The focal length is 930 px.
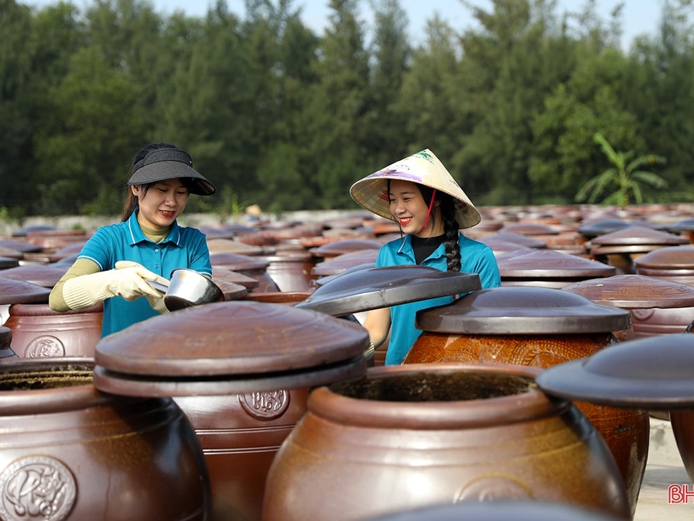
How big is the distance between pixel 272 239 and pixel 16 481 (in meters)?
8.94

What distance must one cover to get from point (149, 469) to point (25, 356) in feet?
7.13

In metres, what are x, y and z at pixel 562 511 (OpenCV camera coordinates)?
(0.33, 0.38, 1.42)

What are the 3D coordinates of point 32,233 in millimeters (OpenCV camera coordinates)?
(-4200, -362, 12332)

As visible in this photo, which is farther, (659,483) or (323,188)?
(323,188)

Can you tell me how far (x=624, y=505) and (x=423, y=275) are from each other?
3.30ft

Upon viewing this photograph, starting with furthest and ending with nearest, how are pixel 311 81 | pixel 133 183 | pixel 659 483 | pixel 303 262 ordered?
1. pixel 311 81
2. pixel 303 262
3. pixel 659 483
4. pixel 133 183

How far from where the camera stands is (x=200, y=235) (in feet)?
12.4

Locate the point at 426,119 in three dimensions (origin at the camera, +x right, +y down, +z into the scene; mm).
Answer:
(3637, -6444, 42407)

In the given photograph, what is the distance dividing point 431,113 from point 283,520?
41.5m

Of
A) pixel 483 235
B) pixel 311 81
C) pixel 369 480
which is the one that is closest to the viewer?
pixel 369 480

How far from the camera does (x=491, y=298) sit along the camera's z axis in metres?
2.99

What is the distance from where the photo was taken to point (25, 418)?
2.24m

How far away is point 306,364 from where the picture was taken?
213cm

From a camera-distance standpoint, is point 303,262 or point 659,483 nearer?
point 659,483

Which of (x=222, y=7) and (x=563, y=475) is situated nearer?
(x=563, y=475)

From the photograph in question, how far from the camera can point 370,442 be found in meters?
2.03

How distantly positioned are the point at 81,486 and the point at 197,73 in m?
37.9

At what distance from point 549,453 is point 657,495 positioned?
2.24 metres

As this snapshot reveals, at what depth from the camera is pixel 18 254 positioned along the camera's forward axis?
8311mm

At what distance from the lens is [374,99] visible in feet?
142

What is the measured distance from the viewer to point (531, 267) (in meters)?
4.85

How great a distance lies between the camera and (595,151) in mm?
37117
